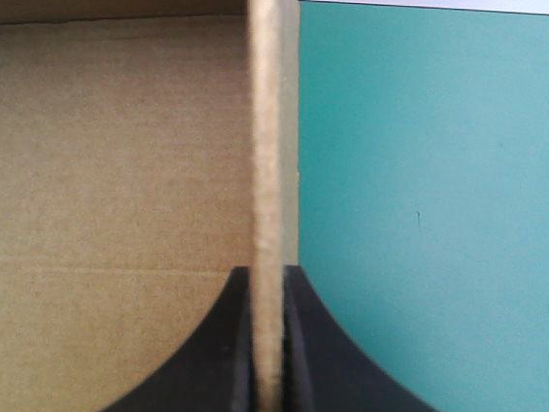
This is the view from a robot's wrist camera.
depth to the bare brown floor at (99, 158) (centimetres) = 16
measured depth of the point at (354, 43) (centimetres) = 48
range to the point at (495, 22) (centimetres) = 44
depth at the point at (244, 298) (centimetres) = 10
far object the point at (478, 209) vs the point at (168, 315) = point at (478, 209)
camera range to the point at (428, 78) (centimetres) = 44
